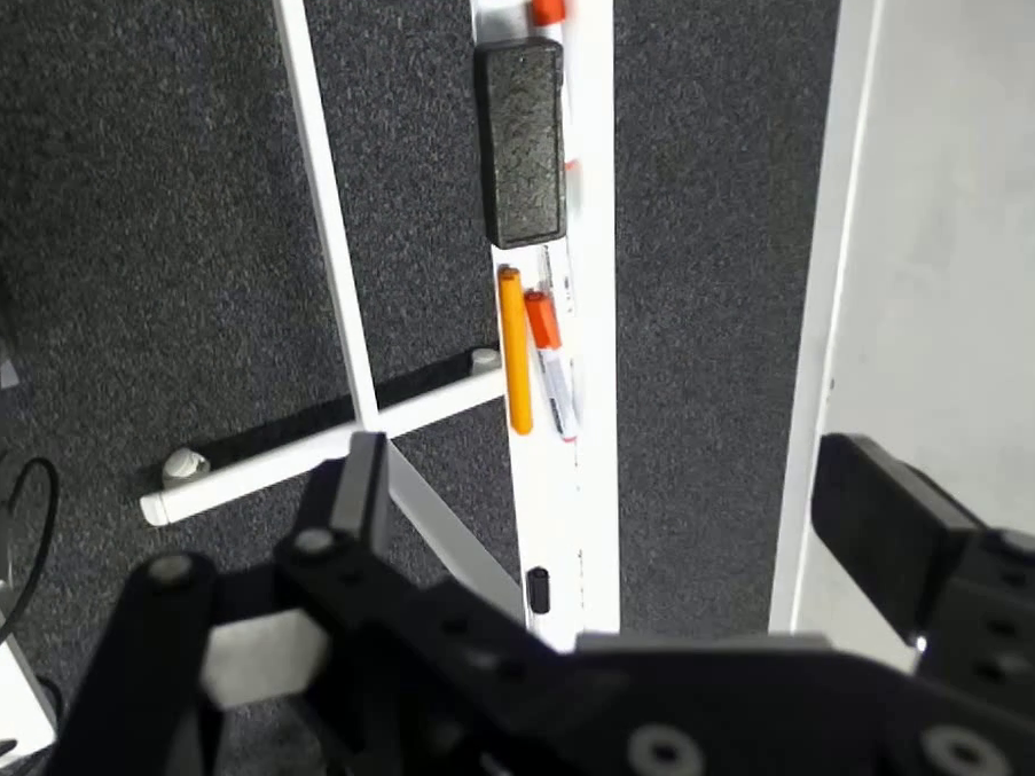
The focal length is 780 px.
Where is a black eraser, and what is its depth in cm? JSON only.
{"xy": [527, 140], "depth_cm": 48.9}
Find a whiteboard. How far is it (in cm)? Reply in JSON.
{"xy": [1005, 238], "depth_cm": 30.7}
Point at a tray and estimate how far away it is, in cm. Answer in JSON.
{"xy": [550, 490], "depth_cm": 67.4}
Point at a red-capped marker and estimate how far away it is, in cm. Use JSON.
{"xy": [553, 368], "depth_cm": 60.7}
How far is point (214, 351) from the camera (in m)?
1.315
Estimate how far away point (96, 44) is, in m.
1.074
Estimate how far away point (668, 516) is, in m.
2.071
